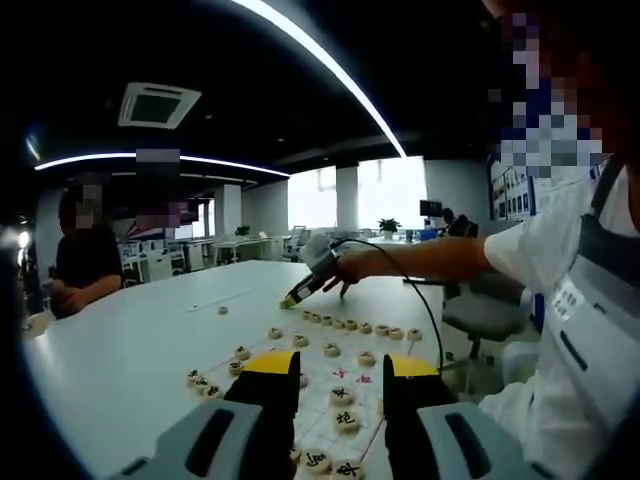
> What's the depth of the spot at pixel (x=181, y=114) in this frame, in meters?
1.600 m
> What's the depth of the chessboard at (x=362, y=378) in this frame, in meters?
0.248 m
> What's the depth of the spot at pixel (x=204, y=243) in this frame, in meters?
4.821 m
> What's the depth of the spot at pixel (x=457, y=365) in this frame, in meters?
1.118 m
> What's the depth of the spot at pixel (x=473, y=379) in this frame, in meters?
0.939 m
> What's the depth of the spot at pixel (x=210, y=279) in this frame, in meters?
0.823 m
